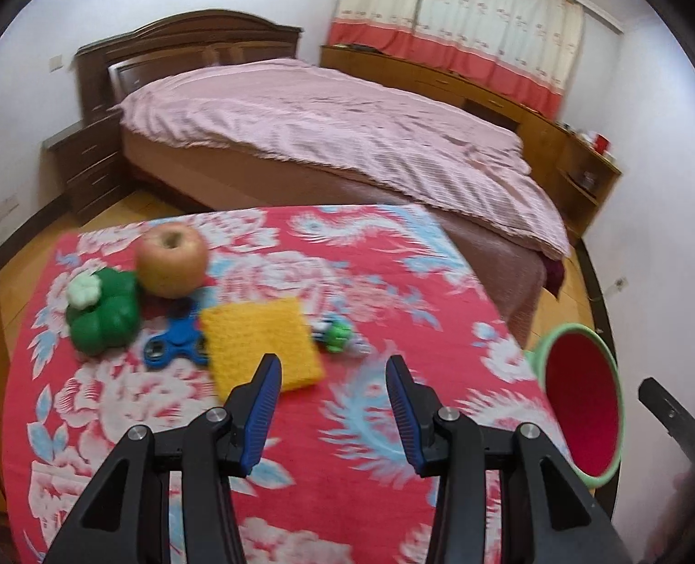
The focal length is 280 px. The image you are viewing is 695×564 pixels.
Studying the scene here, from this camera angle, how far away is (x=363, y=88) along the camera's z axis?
1.53 meters

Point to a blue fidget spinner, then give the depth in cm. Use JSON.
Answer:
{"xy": [176, 343], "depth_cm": 19.1}

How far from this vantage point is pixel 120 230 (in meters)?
0.28

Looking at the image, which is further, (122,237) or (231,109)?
(231,109)

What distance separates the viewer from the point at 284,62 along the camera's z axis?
172.9cm

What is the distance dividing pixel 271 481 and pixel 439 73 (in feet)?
10.37

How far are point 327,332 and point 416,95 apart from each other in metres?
2.15

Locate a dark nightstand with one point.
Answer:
[85, 170]

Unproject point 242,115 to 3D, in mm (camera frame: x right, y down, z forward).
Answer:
(-359, -586, 810)

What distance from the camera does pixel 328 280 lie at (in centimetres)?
28.1

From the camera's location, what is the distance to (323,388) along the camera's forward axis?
204 millimetres

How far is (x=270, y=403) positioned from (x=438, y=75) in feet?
10.25

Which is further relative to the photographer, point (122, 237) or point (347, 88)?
point (347, 88)

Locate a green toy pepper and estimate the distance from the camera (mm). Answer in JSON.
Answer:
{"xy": [103, 311], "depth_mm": 173}

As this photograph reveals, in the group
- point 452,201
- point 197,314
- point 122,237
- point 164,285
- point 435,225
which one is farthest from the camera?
point 452,201

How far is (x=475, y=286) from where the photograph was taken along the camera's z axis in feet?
1.04

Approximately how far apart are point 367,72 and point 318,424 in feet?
10.70

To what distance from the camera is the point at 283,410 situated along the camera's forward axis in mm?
186

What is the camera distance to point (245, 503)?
13.4cm

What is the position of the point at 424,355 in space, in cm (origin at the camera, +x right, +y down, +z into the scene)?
(7.0, 6.5, 24.0)

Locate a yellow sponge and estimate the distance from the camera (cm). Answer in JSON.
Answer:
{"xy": [258, 343], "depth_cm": 19.9}

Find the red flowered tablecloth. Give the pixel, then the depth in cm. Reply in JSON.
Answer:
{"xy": [363, 284], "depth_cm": 28.7}

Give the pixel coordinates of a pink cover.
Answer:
[341,120]
